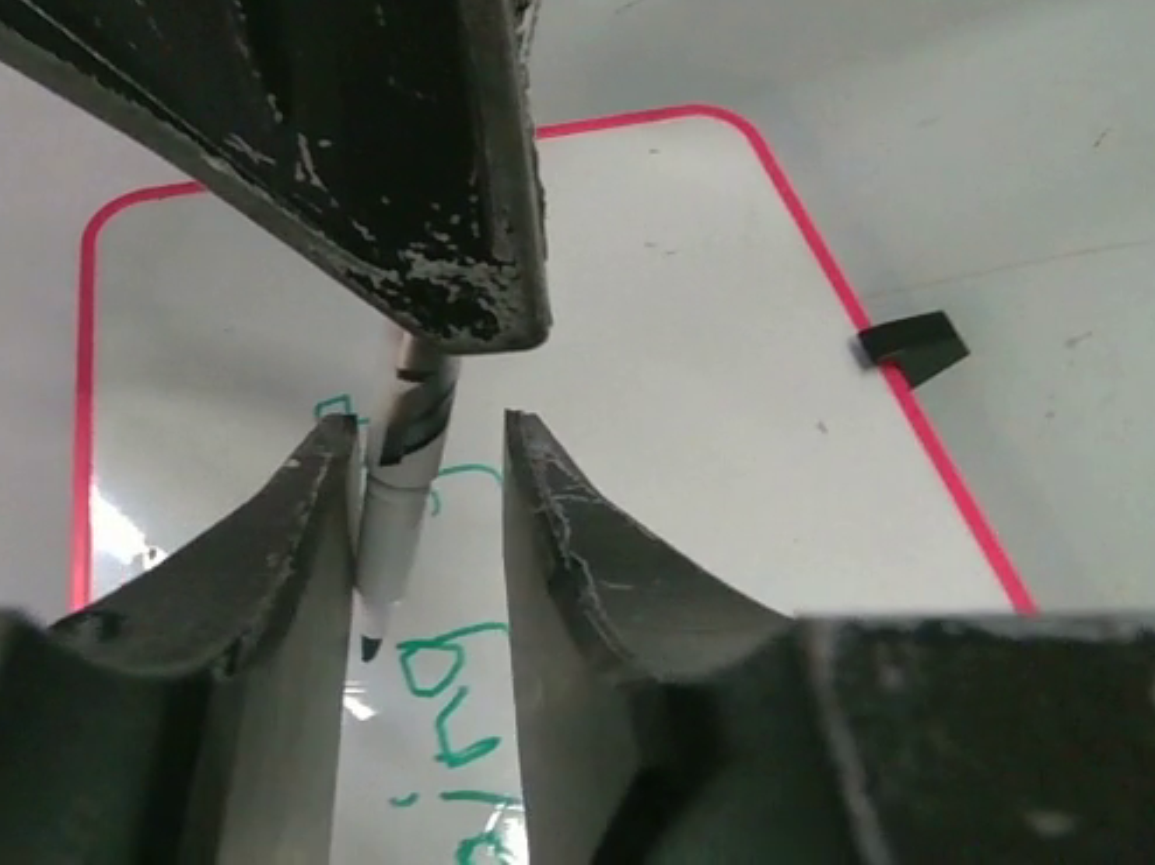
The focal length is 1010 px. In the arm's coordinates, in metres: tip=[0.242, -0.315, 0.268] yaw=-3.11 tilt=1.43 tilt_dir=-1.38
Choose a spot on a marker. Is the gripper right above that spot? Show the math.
Marker: at (414, 420)
Spot straight below the gripper: (1080, 633)
Gap right in the picture ~ 0.019 m (measured in the arm's xy plane; from this camera angle, the point appears left of the landing spot)
Gap up in the picture ~ -0.008 m (measured in the arm's xy plane; from this camera angle, the point appears above the landing spot)
Picture right, in the arm's axes = (cos(yaw), sin(yaw)) = (cos(-3.11), sin(-3.11)) = (-1.000, -0.032)
Picture up, in the arm's axes = (-sin(yaw), cos(yaw)) = (0.032, -1.000)
Move = gap right * picture right + gap up * picture up = 0.019 * (-1.000, -0.032) + (-0.008) * (0.032, -1.000) = (-0.019, 0.007) m
Target = tip + move = (0.242, -0.315) + (-0.019, 0.007) = (0.223, -0.308) m
Distance to move = sqrt((-0.019)**2 + 0.007**2) = 0.02025 m
Lined up (within 0.02 m)? 0.02025 >= 0.02, so no
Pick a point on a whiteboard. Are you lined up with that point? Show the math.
Whiteboard: at (764, 451)
Spot straight below the gripper: (1080, 633)
Gap right in the picture ~ -0.058 m
Gap up in the picture ~ 0.060 m
Picture right, in the arm's axes = (cos(yaw), sin(yaw)) = (cos(-3.11), sin(-3.11)) = (-1.000, -0.032)
Picture up, in the arm's axes = (-sin(yaw), cos(yaw)) = (0.032, -1.000)
Move = gap right * picture right + gap up * picture up = -0.058 * (-1.000, -0.032) + 0.060 * (0.032, -1.000) = (0.060, -0.058) m
Target = tip + move = (0.242, -0.315) + (0.060, -0.058) = (0.302, -0.373) m
Distance to move = sqrt(0.060**2 + (-0.058)**2) = 0.083 m
Lined up (within 0.02 m)? 0.083 >= 0.02, so no
